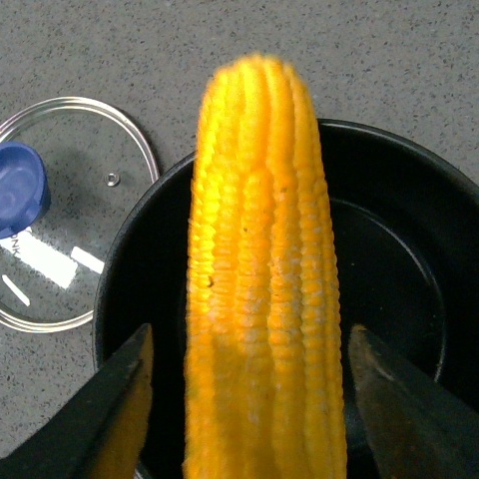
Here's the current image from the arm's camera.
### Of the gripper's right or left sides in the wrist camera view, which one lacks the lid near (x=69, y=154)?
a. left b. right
b. right

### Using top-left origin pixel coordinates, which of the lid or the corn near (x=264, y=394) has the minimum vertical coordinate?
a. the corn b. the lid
b. the lid

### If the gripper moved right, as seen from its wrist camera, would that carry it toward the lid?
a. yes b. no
b. no

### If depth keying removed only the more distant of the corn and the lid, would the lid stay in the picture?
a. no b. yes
a. no

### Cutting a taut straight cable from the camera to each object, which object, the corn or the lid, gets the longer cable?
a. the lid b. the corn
a. the lid

